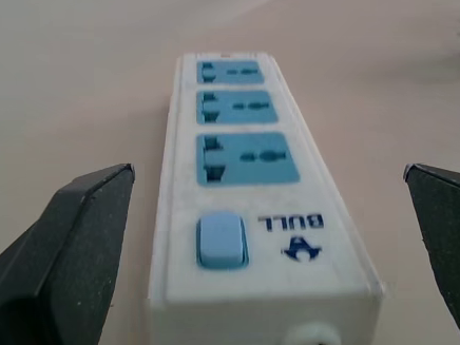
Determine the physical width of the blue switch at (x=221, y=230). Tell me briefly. Maybe 12 millimeters.
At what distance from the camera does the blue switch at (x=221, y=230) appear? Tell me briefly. Somewhere near 112 millimeters.
